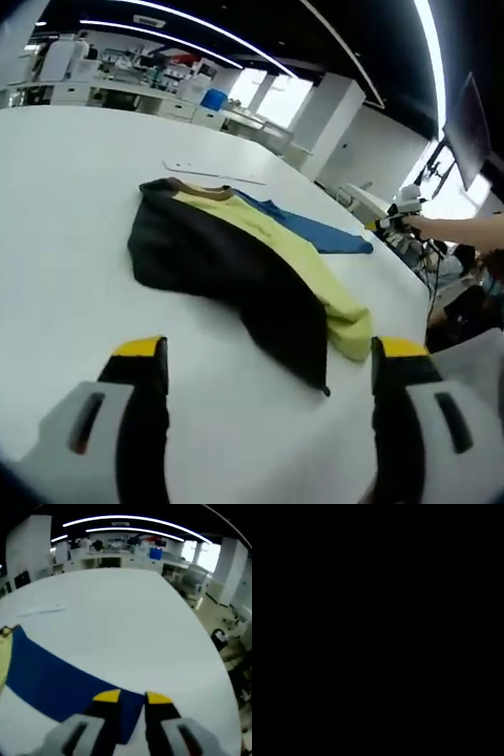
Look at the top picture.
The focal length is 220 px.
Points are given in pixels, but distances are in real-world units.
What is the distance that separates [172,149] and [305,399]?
59.5cm

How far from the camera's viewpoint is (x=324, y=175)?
16.539 feet

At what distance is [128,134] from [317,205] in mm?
627

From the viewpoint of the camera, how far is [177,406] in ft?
0.41

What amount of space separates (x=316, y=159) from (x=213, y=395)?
4713 mm

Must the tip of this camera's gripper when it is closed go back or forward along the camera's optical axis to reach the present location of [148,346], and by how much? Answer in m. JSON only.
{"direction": "back", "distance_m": 0.031}

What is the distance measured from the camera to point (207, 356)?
171 mm

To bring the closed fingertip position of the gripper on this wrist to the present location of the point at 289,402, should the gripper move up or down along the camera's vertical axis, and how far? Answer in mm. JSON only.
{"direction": "down", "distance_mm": 88}

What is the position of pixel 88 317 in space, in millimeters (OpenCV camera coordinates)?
(-138, 55, 141)

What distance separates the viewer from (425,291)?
60.5cm

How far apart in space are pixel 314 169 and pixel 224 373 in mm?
4790

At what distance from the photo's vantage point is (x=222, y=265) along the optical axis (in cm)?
20.3

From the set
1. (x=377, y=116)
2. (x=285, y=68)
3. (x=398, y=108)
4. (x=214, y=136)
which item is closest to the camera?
(x=214, y=136)

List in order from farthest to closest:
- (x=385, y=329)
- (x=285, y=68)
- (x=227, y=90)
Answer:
(x=227, y=90), (x=285, y=68), (x=385, y=329)

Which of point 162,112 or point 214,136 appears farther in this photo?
point 162,112

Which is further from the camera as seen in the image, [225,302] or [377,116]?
[377,116]

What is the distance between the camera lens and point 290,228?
43.8 centimetres

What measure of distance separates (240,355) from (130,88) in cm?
268.9

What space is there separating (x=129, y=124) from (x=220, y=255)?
25.91 inches

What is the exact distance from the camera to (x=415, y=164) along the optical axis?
3.55 m

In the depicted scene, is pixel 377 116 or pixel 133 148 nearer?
pixel 133 148

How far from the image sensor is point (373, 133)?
4.07 m

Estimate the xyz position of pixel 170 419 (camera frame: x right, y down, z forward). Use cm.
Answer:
(-6.0, 11.9, 11.6)

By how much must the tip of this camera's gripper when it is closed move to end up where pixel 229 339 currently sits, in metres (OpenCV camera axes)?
(-0.028, 0.035, 0.069)

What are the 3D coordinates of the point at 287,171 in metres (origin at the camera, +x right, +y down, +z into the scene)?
(0.149, -0.346, 0.902)

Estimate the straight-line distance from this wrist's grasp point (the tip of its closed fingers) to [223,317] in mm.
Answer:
94

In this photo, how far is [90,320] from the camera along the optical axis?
0.14 meters
